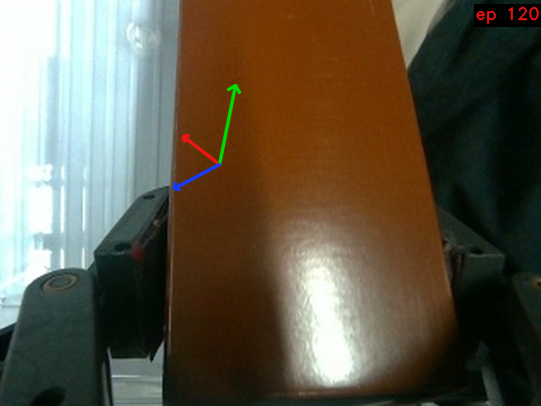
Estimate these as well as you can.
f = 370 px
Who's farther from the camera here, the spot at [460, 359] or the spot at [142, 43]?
the spot at [142, 43]
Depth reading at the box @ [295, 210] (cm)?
7.5 centimetres
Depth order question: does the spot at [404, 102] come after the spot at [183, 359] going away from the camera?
yes
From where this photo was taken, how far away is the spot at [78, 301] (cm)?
6.3 centimetres
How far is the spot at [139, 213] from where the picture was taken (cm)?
8.5 centimetres
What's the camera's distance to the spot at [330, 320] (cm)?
6.9 centimetres
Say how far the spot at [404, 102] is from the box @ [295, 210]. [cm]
3.7 centimetres
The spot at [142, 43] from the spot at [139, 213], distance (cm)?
12.1 centimetres
